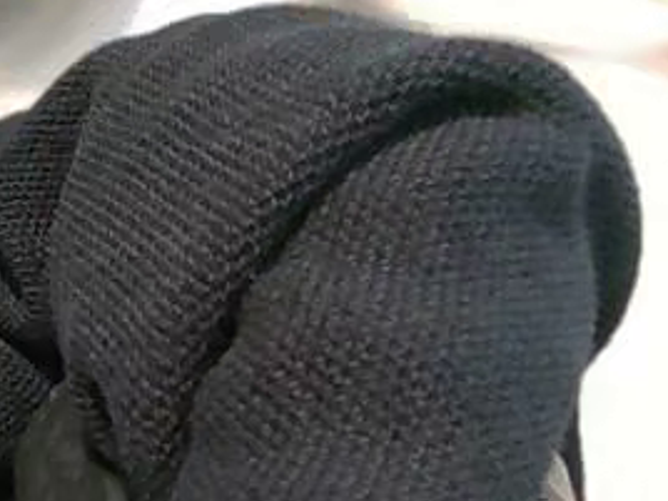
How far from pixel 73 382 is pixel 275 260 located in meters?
0.022

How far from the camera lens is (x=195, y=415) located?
0.062 m

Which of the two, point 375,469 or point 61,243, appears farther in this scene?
point 61,243

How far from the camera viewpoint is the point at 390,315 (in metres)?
0.059

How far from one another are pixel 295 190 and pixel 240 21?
3.0cm

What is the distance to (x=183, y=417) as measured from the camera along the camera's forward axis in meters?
0.064

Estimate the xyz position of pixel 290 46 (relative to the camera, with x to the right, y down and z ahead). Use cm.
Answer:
(-0.3, -1.5, 7.4)

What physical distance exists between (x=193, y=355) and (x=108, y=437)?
0.012 meters

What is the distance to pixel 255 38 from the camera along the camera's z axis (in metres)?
0.079

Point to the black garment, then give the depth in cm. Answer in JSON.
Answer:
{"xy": [345, 392], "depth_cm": 5.8}

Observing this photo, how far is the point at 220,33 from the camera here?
3.36 inches

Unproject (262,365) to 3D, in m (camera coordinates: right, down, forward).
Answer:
(-0.004, 0.007, 0.060)

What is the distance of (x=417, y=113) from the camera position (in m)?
0.067

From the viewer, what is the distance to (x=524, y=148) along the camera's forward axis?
6.6cm

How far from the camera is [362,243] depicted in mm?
62

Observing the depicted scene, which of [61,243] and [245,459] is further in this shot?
[61,243]

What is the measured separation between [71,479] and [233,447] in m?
0.018
